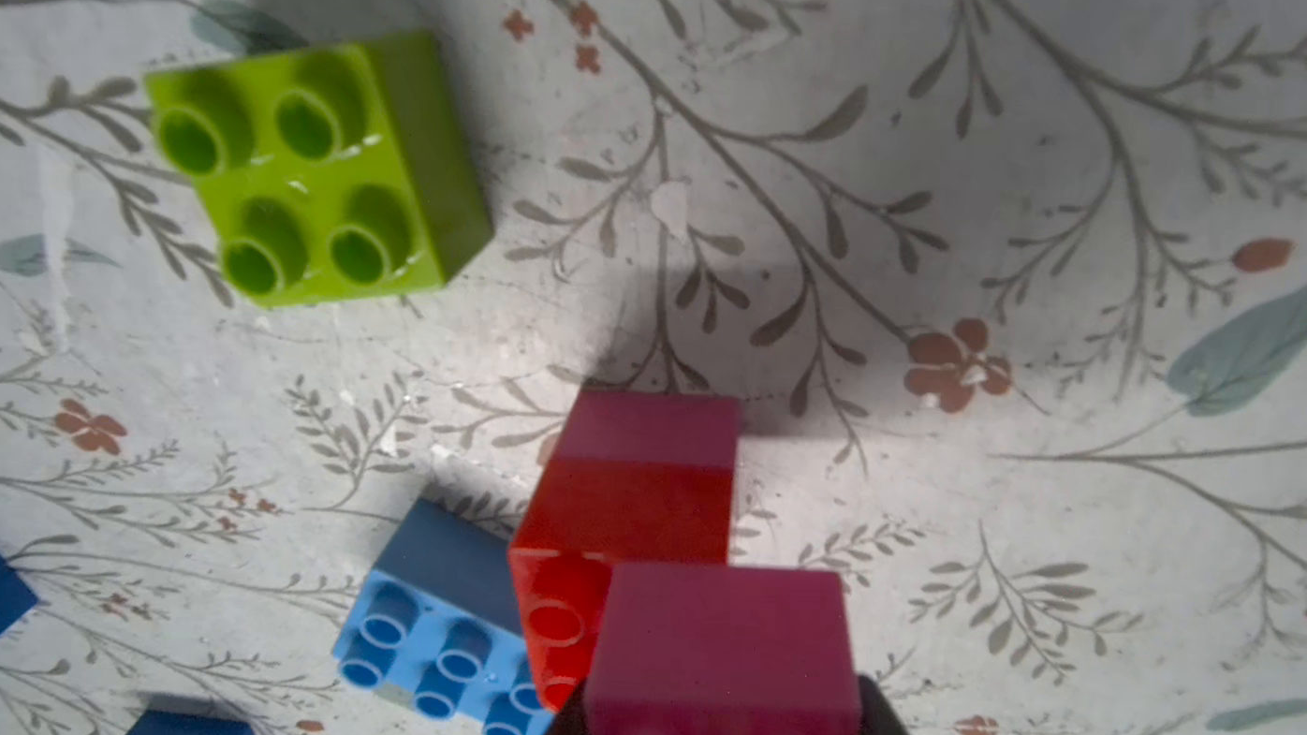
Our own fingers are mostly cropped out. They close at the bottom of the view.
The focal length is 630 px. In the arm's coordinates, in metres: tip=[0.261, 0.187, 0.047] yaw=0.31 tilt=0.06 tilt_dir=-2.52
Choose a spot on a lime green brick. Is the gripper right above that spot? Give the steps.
Lime green brick: at (318, 171)
Spot straight below the gripper: (738, 709)
Gap right in the image ≈ -0.059 m
Gap up in the image ≈ 0.069 m
Image right, in the arm's axes = (cos(yaw), sin(yaw)) = (cos(0.31), sin(0.31)) = (0.952, 0.305)
Image up, in the arm's axes = (-sin(yaw), cos(yaw)) = (-0.305, 0.952)
Move = gap right · image right + gap up · image up = -0.059 · (0.952, 0.305) + 0.069 · (-0.305, 0.952) = (-0.077, 0.048) m
New position = tip + move = (0.261, 0.187) + (-0.077, 0.048) = (0.184, 0.235) m
Length of the move = √((-0.077)² + 0.048²) = 0.091 m
Lined up (within 0.02 m)? 0.091 ≥ 0.02, so no
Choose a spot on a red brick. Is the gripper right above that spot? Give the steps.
Red brick: at (630, 520)
Spot straight below the gripper: (738, 709)
Gap right in the image ≈ -0.017 m
Gap up in the image ≈ 0.021 m
Image right, in the arm's axes = (cos(yaw), sin(yaw)) = (cos(0.31), sin(0.31)) = (0.952, 0.305)
Image up, in the arm's axes = (-sin(yaw), cos(yaw)) = (-0.305, 0.952)
Move = gap right · image right + gap up · image up = -0.017 · (0.952, 0.305) + 0.021 · (-0.305, 0.952) = (-0.023, 0.015) m
New position = tip + move = (0.261, 0.187) + (-0.023, 0.015) = (0.238, 0.202) m
Length of the move = √((-0.023)² + 0.015²) = 0.027 m
Lined up (within 0.02 m)? 0.027 ≥ 0.02, so no
